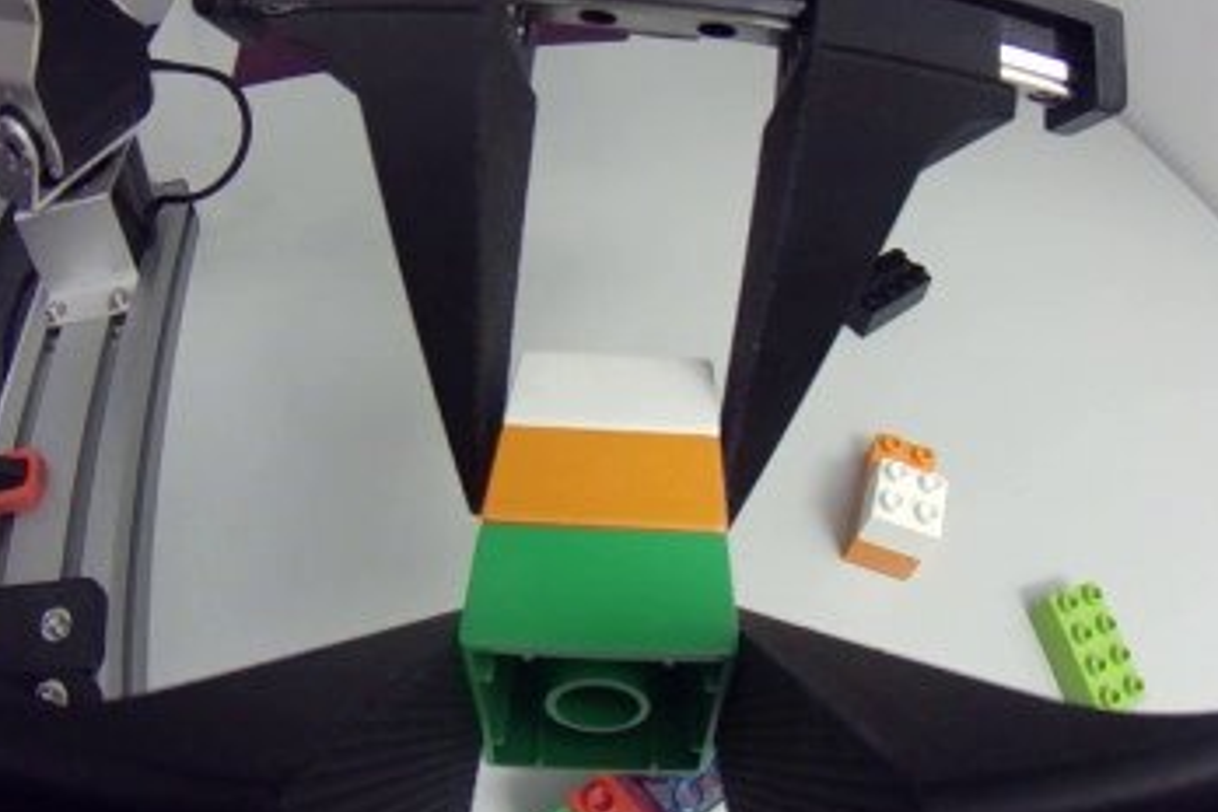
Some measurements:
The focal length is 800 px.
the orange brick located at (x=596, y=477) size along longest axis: 3.1 cm
